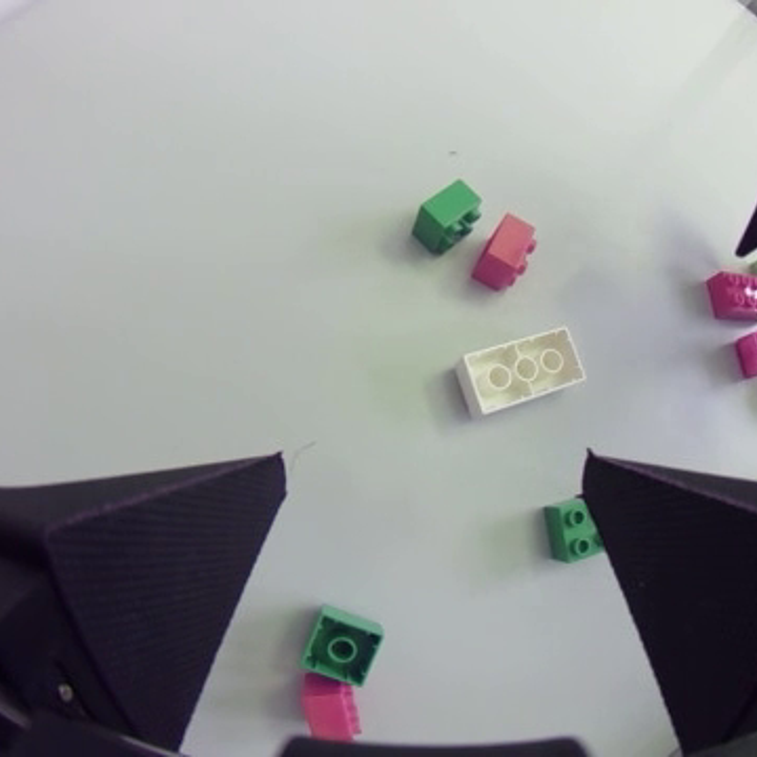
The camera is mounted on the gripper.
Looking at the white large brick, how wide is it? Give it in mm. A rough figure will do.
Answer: 33 mm
